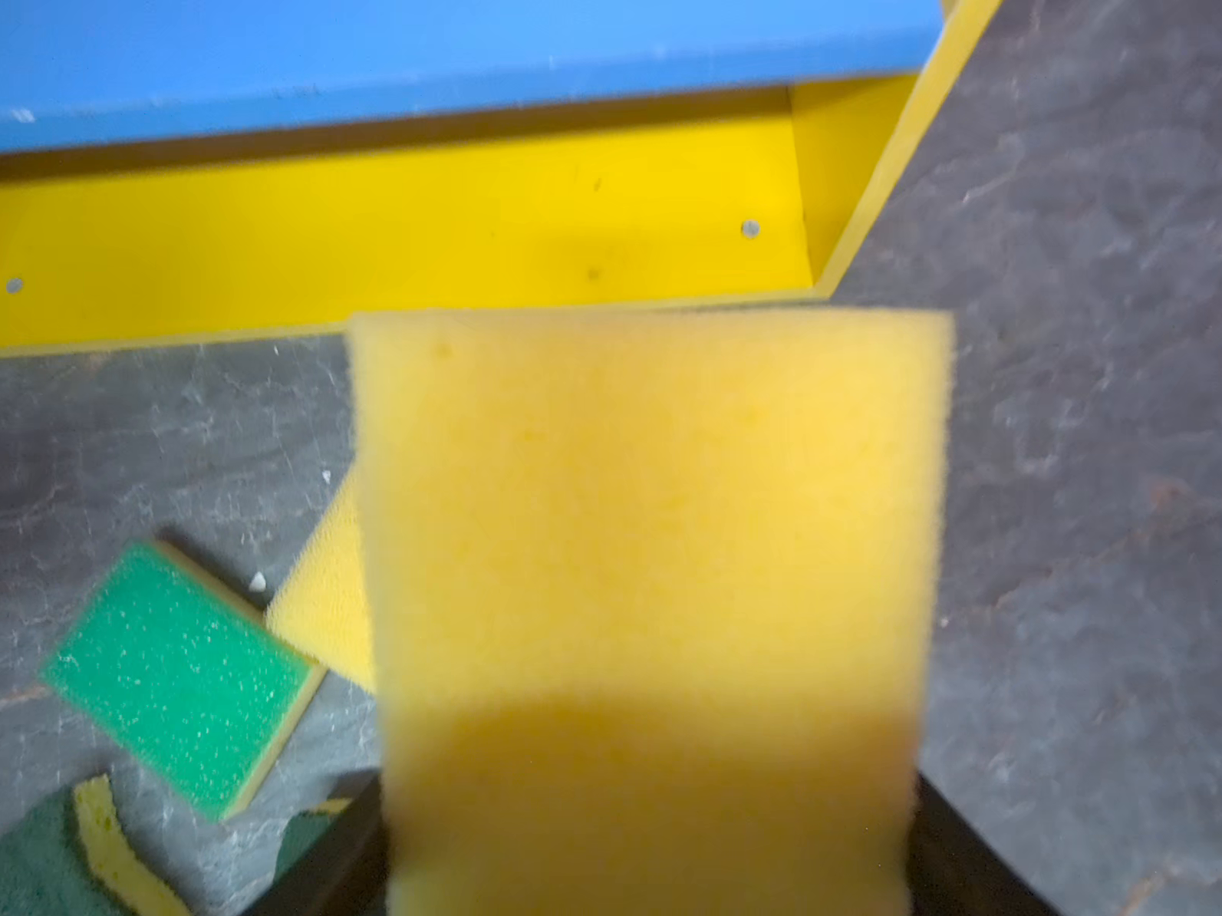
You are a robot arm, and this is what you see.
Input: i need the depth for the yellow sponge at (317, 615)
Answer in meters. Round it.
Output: 0.23 m, roughly.
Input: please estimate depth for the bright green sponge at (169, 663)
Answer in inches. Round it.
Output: The bright green sponge at (169, 663) sits about 9 in away.
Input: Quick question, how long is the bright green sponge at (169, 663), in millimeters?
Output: Around 116 mm, longest side.
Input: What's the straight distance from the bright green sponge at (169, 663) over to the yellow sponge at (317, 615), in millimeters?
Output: Somewhere around 74 mm.
